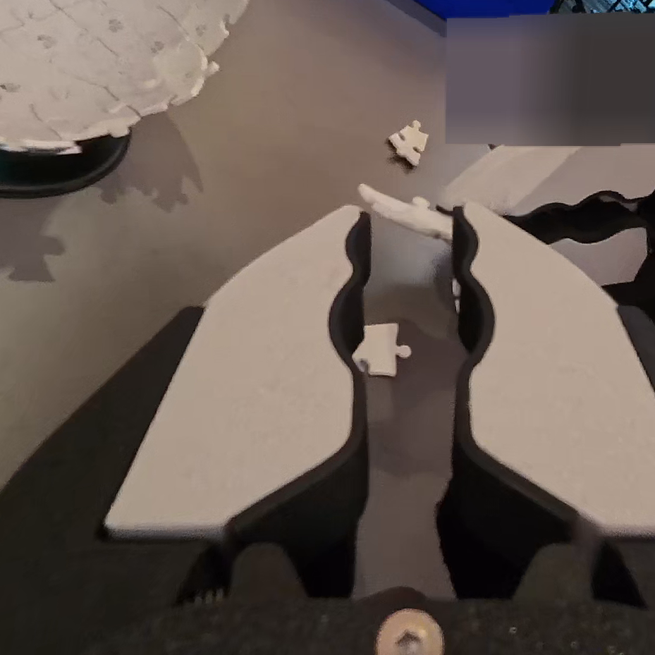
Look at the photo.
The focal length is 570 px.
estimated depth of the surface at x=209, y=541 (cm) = 6.8
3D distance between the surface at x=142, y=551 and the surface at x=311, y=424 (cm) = 2.3
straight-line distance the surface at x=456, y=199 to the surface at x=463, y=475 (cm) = 10.4
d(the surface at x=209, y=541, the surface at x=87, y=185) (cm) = 18.2
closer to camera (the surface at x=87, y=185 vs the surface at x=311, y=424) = surface at x=311, y=424
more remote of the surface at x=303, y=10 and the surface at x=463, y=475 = surface at x=303, y=10
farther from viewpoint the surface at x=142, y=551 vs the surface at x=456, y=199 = surface at x=456, y=199
